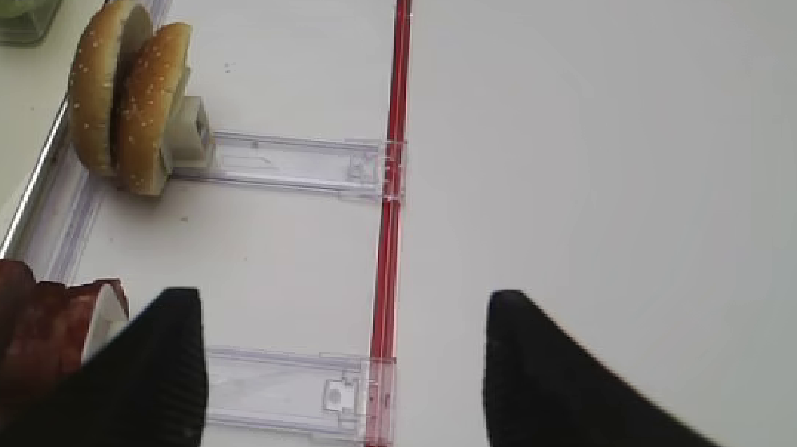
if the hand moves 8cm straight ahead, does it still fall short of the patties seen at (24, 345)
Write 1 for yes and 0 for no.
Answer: 1
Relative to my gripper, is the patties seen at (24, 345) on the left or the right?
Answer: Left!
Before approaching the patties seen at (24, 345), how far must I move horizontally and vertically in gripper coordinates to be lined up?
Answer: Left 12.6cm, then down 10.5cm
